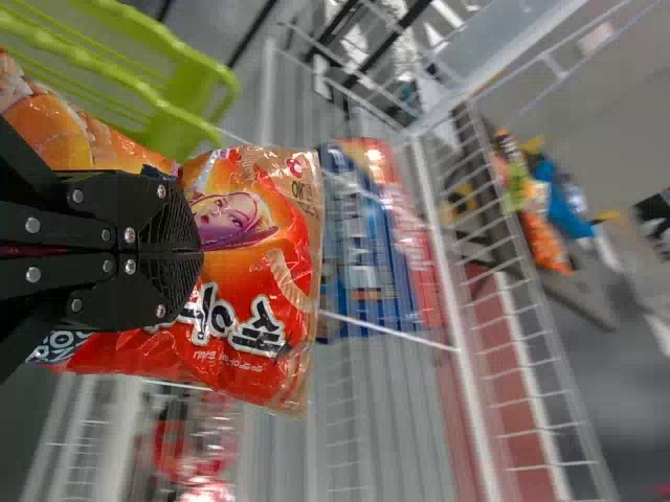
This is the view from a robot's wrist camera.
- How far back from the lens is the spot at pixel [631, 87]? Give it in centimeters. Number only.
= 158.1
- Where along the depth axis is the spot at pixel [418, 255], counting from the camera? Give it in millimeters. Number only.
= 505
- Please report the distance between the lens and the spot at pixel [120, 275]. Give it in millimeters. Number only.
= 127
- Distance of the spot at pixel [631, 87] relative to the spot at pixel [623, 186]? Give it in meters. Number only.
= 0.606
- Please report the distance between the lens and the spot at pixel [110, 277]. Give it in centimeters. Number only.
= 12.4
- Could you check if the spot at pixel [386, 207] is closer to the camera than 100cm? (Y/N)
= Y
